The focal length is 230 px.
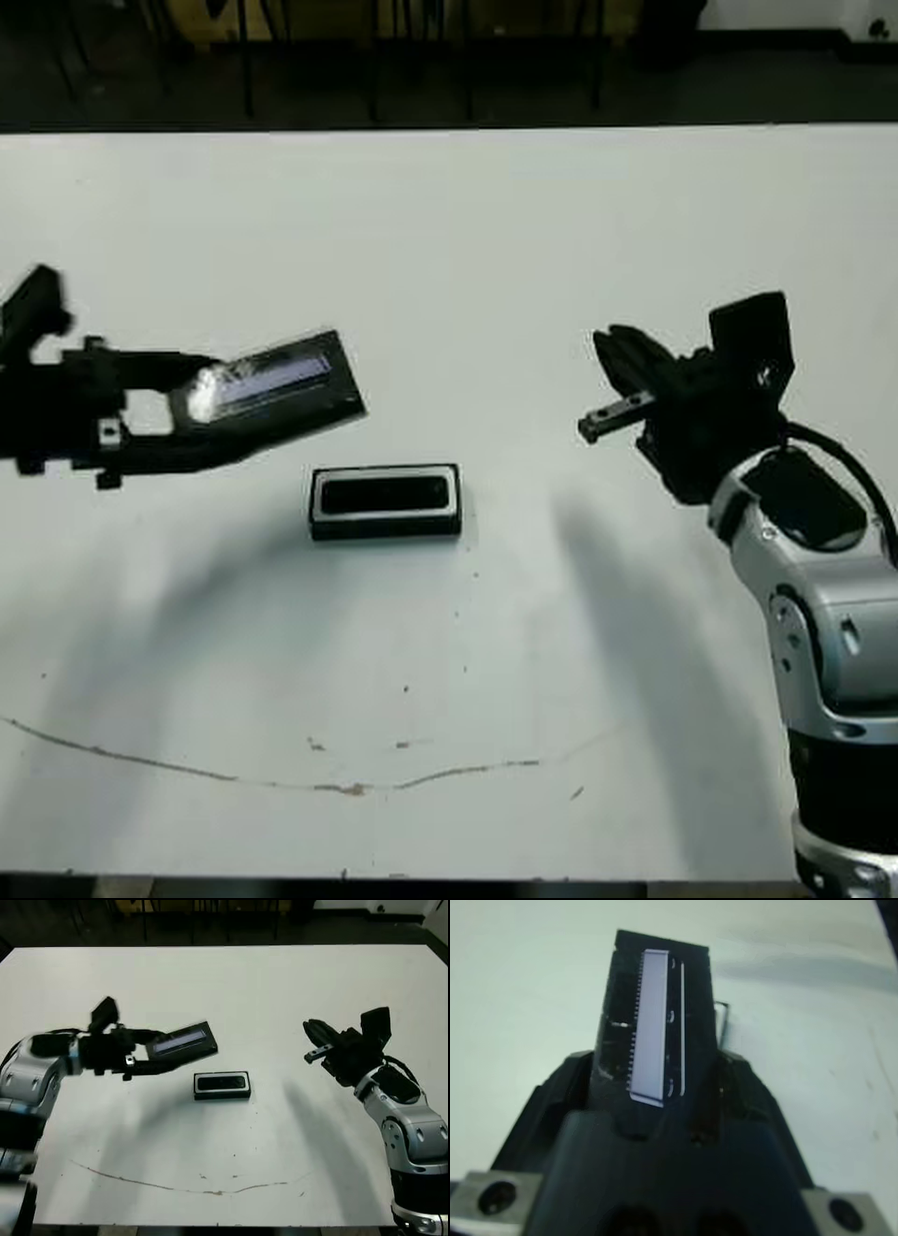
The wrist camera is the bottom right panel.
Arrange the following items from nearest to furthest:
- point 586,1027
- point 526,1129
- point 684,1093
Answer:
point 526,1129 < point 684,1093 < point 586,1027

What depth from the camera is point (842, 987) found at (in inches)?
11.74

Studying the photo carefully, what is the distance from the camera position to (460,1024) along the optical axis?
0.24 metres

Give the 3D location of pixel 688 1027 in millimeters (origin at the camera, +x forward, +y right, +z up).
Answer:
(108, 6, 18)

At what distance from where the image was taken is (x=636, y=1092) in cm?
8.9

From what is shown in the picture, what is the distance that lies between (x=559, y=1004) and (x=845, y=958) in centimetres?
37.5

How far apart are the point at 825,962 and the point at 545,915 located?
430 mm

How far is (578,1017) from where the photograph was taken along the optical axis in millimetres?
252

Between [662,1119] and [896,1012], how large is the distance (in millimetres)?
331

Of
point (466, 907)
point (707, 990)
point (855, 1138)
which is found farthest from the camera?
point (466, 907)

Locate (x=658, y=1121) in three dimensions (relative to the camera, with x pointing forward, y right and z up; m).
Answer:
(0.085, -0.006, -0.020)

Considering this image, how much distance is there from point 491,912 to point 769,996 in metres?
0.48

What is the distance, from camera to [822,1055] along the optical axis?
241 millimetres

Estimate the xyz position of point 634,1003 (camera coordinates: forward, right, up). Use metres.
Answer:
(0.108, -0.018, 0.030)

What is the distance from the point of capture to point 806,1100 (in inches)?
8.40

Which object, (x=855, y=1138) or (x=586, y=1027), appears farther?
(x=586, y=1027)

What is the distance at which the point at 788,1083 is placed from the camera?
221mm

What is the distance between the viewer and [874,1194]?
176 mm

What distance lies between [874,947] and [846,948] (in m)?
0.05

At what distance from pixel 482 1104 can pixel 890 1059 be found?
0.39 metres

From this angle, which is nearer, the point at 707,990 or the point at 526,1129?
the point at 526,1129

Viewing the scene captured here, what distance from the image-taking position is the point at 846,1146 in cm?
19.4

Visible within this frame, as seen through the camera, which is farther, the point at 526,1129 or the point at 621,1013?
the point at 621,1013
